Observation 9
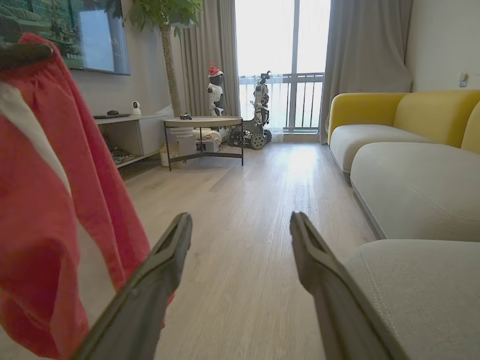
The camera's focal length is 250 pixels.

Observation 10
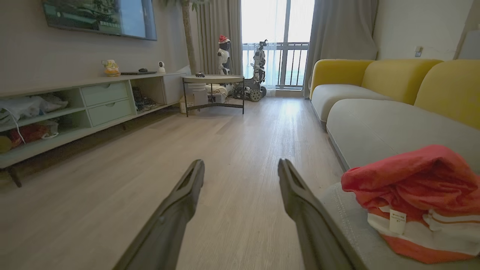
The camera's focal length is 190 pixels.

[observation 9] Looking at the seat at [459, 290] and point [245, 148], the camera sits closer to the seat at [459, 290].
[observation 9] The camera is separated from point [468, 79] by 1.9 m.
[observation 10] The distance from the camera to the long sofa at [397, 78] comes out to 1.6 m.
